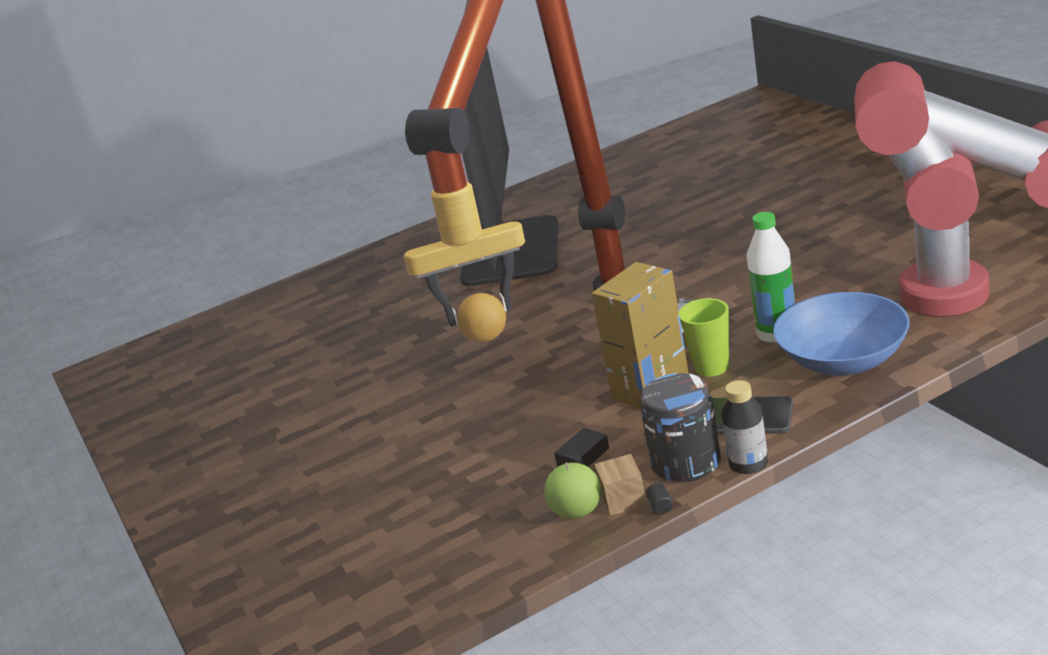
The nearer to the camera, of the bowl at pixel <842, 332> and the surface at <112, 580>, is the bowl at pixel <842, 332>.
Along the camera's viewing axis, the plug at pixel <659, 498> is 5.1 ft out.
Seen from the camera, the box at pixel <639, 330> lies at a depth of 5.7 ft.
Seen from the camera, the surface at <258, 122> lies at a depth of 14.8 ft.
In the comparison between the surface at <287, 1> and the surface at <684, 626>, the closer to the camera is the surface at <684, 626>.
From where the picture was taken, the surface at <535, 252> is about 7.4 ft away.
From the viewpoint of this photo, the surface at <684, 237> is 7.2 ft away.
